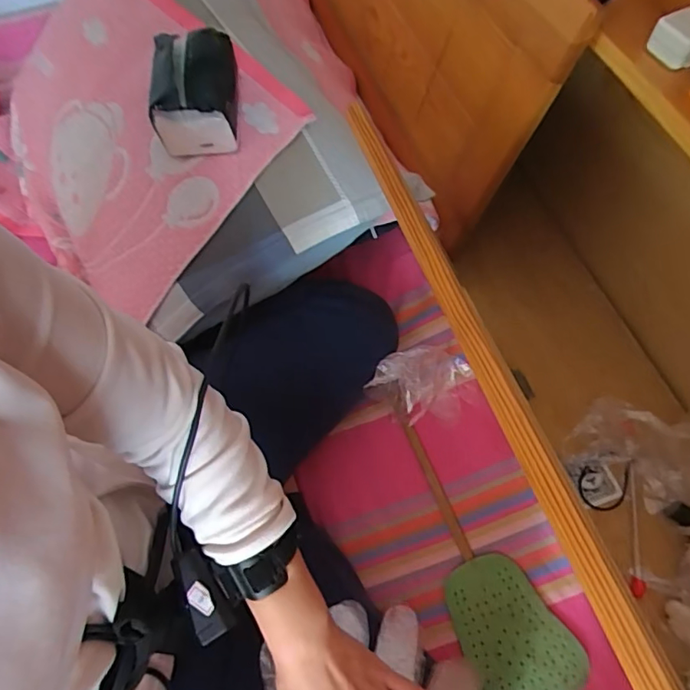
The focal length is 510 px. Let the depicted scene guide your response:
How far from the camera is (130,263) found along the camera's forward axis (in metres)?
0.597

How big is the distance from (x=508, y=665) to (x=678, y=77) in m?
0.602

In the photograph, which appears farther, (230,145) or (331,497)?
(331,497)

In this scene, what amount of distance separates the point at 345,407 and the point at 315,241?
0.743 feet

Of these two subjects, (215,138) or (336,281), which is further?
(336,281)

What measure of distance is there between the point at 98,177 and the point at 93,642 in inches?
20.18

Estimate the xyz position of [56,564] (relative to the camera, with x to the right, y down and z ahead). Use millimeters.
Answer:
(-145, 110, 257)

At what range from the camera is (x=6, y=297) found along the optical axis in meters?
0.248

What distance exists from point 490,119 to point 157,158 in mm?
403

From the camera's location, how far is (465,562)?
0.594m

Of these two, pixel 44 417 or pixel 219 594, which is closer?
pixel 44 417

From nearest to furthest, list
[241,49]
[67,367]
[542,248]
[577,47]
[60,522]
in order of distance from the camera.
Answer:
1. [60,522]
2. [67,367]
3. [577,47]
4. [241,49]
5. [542,248]

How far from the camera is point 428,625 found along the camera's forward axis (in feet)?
1.878

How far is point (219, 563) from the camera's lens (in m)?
0.417

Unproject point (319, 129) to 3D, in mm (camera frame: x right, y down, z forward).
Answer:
(-30, -251, 598)

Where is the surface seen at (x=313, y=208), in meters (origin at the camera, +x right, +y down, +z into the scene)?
(-0.037, -0.158, 0.593)

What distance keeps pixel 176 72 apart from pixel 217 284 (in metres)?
0.218

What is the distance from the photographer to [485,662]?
1.791 ft

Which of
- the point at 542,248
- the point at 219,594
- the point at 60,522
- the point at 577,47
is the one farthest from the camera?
the point at 542,248

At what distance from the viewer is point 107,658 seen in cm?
34.9

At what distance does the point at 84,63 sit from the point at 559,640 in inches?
34.97

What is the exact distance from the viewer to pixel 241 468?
1.326ft

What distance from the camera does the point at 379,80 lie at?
2.735 ft
